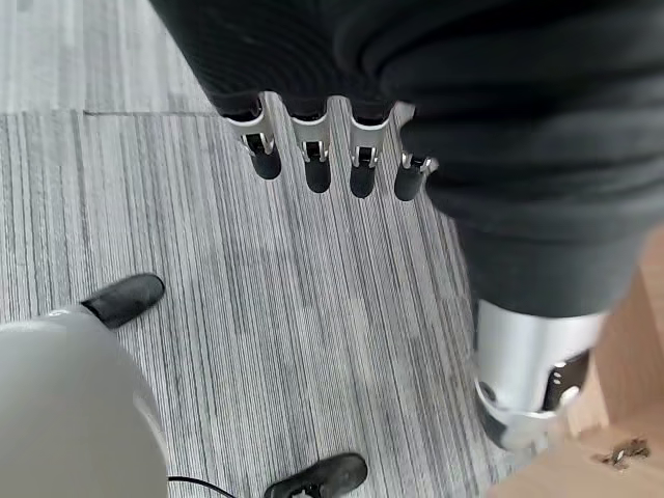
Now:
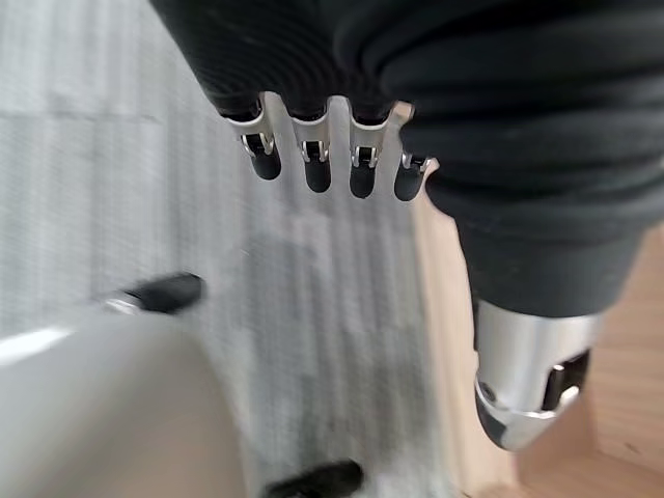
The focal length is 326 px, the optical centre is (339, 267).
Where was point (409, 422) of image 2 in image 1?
hidden
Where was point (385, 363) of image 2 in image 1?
hidden
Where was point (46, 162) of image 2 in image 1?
[177, 157]
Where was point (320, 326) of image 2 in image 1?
[421, 299]
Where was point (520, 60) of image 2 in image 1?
on the gripper
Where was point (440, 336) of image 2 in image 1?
hidden
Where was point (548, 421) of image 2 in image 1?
on the gripper
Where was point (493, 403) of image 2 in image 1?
on the gripper
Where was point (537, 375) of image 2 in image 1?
on the gripper
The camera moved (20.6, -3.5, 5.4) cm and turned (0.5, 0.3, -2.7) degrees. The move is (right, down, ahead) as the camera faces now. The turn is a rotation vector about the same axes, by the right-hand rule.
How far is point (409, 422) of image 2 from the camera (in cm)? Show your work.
Match in image 1: hidden, so can't triangulate
Depth by eye ≈ 67.3 cm
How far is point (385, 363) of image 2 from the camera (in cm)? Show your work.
Match in image 1: hidden, so can't triangulate
Depth by eye ≈ 67.7 cm
